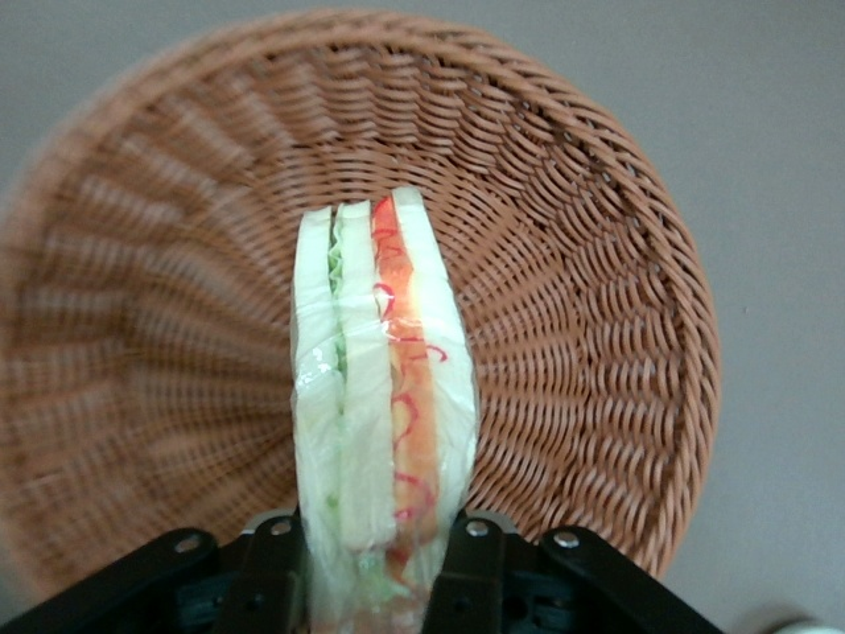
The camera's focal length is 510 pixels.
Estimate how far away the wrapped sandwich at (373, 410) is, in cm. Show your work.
Actual size ≈ 5.0 cm
Edges: (292, 410), (478, 410)
Size in the image = 478 − 292 = 186 px
Depth = focal length × actual size ÷ size in the image = 510 × 5.0 ÷ 186 = 13.7 cm
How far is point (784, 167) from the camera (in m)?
0.271
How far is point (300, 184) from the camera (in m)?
0.231
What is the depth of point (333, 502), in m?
0.126
